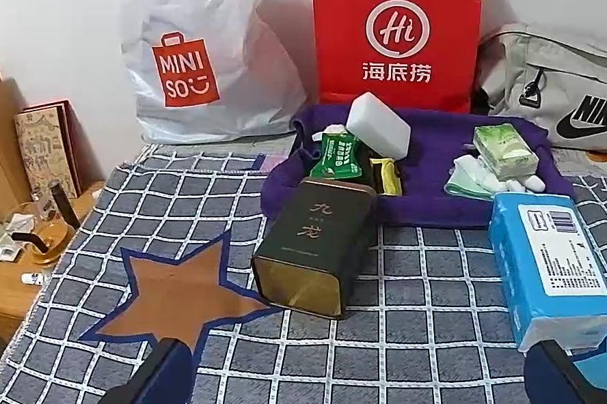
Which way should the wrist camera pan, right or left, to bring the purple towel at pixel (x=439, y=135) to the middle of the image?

right

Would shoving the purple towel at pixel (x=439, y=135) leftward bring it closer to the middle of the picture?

yes

